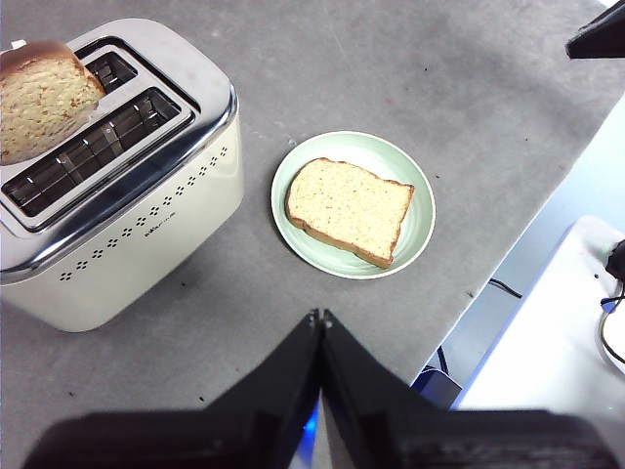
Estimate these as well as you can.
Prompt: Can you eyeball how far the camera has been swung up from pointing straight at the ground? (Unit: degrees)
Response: 25°

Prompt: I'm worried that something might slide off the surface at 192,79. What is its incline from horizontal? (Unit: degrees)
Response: 2°

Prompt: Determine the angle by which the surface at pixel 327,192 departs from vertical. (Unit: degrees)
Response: 89°

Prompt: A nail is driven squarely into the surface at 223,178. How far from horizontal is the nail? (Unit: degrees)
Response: 1°

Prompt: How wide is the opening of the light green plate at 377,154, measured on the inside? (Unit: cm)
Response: 19.2 cm

